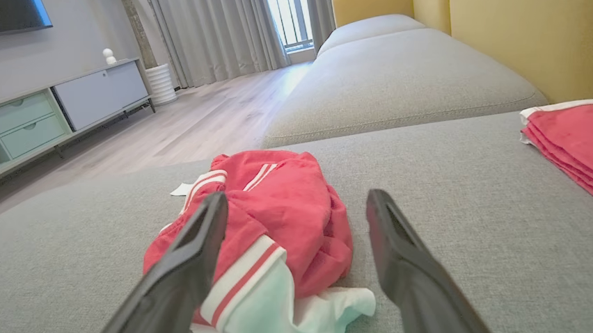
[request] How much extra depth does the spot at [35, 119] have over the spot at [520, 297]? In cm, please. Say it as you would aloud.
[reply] One hundred eighty-seven centimetres.
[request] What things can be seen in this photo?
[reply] Red and white fabric, grey sofa, cabinet, curtains, window, white ribbed container, gripper fingers
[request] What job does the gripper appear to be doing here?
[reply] It seems to be picking up crumpled clothing on a sofa, probably to fold it.
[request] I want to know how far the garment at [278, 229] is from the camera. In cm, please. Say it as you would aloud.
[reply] Twenty centimetres.
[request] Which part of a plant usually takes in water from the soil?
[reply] The roots
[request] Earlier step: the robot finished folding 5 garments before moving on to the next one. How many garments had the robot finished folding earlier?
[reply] 5 garments
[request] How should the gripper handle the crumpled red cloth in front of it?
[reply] Pinch a loose edge gently and lift it slowly so the fabric can unfold without snagging.
